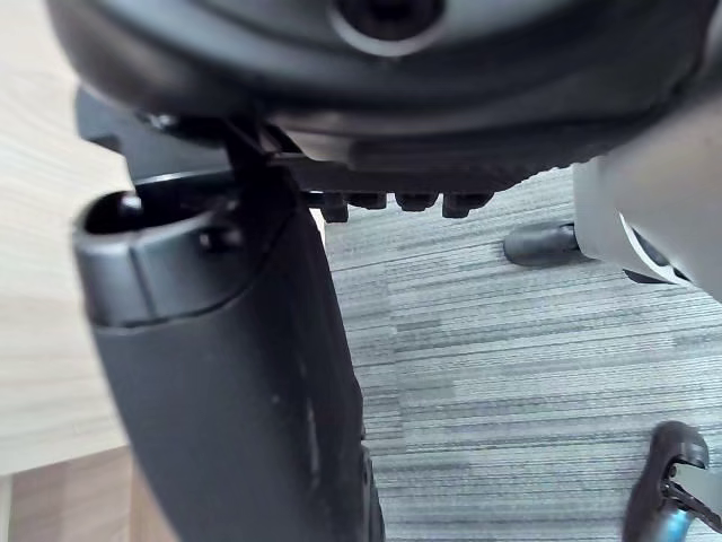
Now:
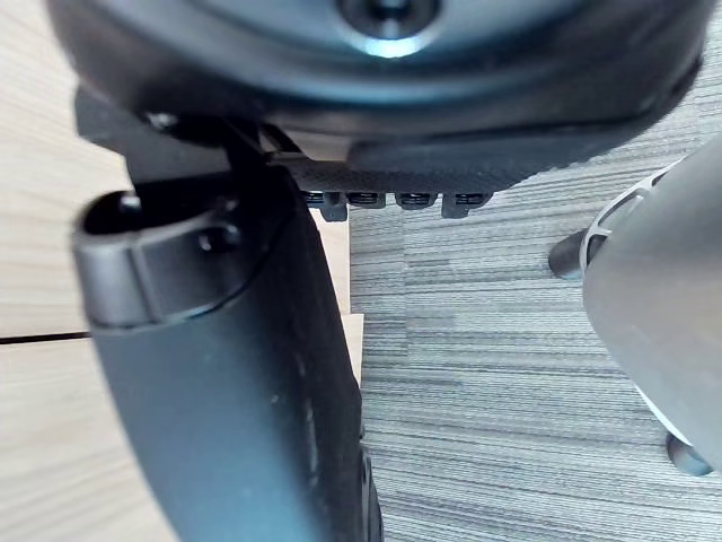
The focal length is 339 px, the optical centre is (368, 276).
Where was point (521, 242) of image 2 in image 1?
[514, 297]
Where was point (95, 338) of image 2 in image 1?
on the gripper
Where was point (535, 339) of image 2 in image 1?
[545, 404]
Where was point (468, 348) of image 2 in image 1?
[472, 421]
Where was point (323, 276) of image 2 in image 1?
on the gripper
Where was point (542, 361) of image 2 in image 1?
[556, 430]
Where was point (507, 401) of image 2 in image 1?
[524, 482]
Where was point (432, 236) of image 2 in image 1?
[419, 296]
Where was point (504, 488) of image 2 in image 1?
out of view
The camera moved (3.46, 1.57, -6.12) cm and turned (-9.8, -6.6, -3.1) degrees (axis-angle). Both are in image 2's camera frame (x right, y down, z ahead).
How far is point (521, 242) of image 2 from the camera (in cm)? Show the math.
In image 1: (514, 297)
Lens distortion: small
With the camera's turn undone = (514, 297) rotated by (9.8, 6.6, 3.1) degrees = (564, 248)
Shift in x = 564 - 521 = 43 px
Pixels from centre = 564 - 368 = 196 px
Depth = (focal length * move right - pixels from centre * move ahead) / shift = (339 * 3.46 - 196 * (-6.12)) / 43 = (1172.94 - (-1199.52)) / 43 = 2372.46 / 43 = 55.2 cm
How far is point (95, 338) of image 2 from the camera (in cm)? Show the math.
In image 1: it moves with the camera, so can't triangulate
Depth by eye ≈ 5.1 cm
